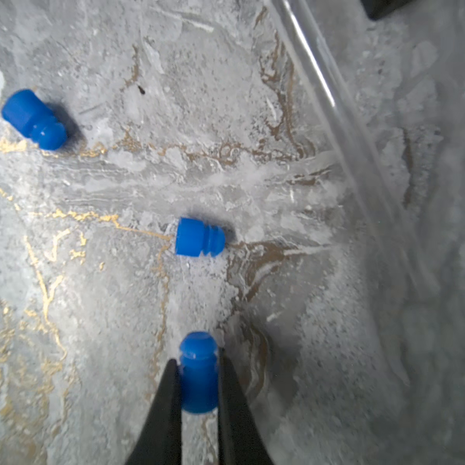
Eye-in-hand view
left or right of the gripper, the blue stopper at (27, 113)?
left
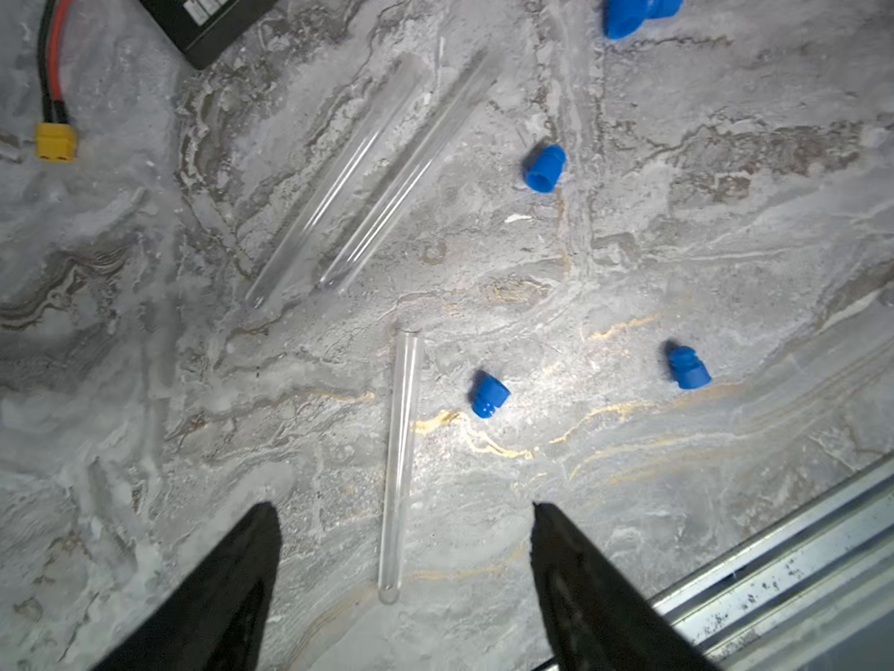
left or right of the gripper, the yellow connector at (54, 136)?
left
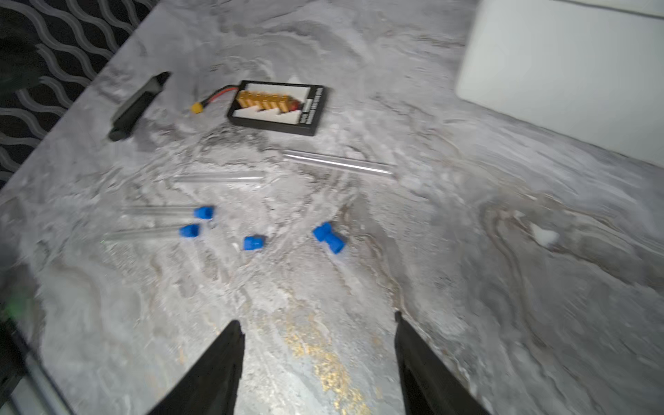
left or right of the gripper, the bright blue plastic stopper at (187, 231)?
left
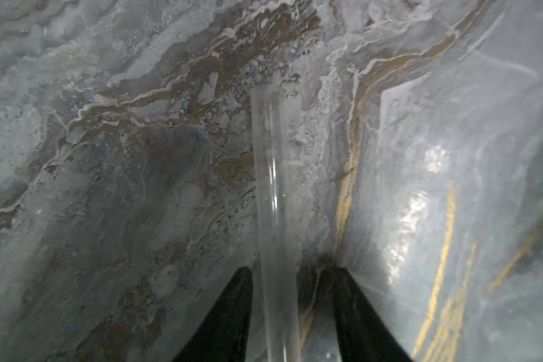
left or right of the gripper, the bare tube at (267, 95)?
left
